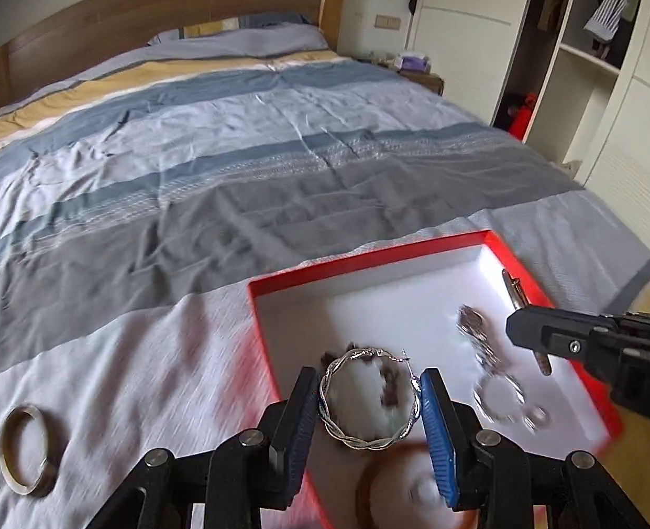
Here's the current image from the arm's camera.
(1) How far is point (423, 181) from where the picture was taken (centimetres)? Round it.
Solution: The depth is 39 centimetres.
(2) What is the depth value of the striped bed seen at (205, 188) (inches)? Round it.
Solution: I'd estimate 14 inches.
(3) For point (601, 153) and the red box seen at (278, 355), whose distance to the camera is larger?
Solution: Point (601, 153) is more distant.
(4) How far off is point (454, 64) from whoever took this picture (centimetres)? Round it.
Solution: It's roughly 136 centimetres from the lens.
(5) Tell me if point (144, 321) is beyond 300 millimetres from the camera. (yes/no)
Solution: no
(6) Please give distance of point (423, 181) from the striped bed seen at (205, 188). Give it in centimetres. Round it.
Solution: roughly 27 centimetres
